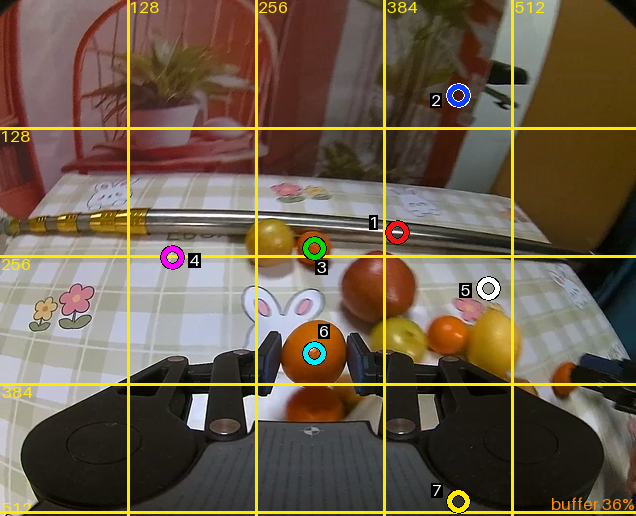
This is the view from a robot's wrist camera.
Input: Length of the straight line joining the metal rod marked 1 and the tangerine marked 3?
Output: ~0.110 m
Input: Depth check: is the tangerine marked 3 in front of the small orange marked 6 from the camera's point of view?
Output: nope
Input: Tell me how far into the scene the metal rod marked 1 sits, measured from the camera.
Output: ~0.339 m
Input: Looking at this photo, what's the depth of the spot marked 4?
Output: ~0.284 m
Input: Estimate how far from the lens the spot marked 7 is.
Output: ~0.035 m
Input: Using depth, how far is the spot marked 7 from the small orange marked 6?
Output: ~0.107 m
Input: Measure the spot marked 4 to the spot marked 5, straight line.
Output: ~0.370 m
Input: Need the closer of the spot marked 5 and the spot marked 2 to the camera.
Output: the spot marked 5
